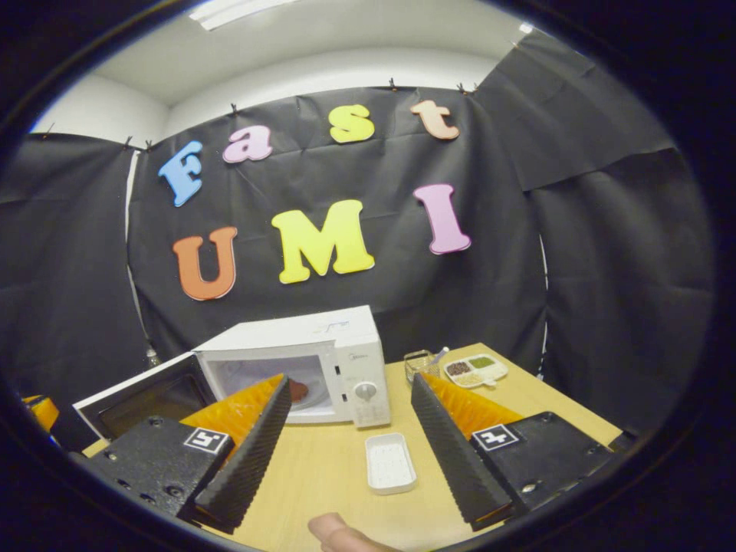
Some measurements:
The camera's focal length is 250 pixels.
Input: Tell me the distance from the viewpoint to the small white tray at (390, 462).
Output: 30.0 centimetres
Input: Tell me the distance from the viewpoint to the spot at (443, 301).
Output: 90.4 centimetres
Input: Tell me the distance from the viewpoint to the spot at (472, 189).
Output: 88.5 centimetres
